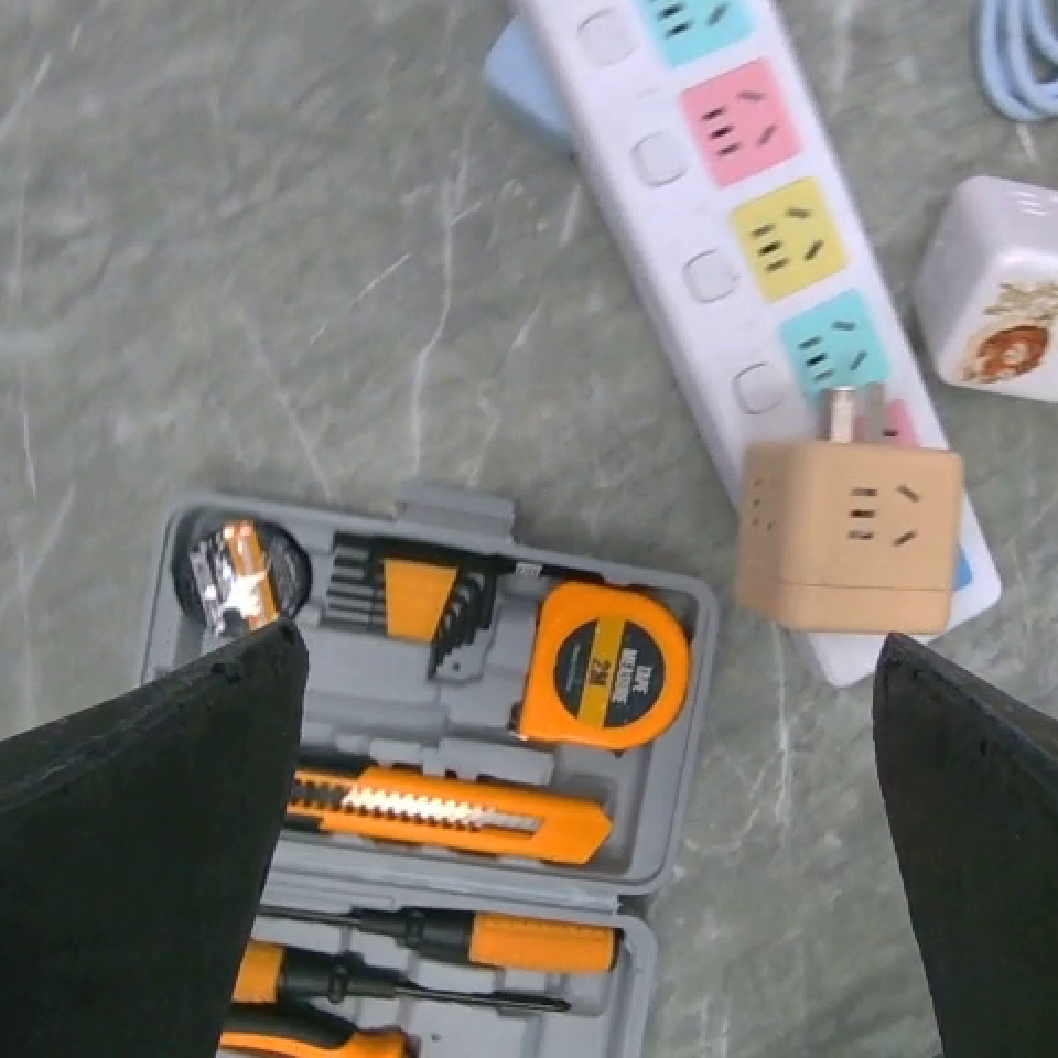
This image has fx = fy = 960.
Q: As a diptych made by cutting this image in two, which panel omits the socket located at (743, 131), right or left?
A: Left.
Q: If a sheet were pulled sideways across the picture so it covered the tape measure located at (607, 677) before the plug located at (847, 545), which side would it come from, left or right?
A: Left.
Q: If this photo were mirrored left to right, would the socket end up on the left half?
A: Yes.
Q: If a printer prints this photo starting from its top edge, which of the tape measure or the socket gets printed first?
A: The socket.
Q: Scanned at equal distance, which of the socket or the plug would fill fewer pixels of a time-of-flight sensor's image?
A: The socket.
